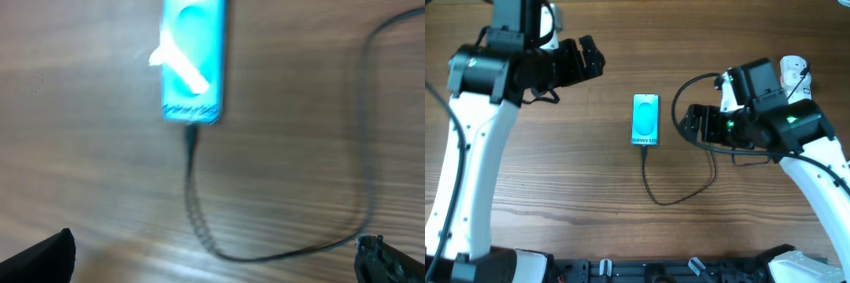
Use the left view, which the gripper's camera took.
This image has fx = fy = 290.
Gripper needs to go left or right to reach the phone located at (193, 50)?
Left.
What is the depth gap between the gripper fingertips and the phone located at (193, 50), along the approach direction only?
Roughly 24.5 cm.
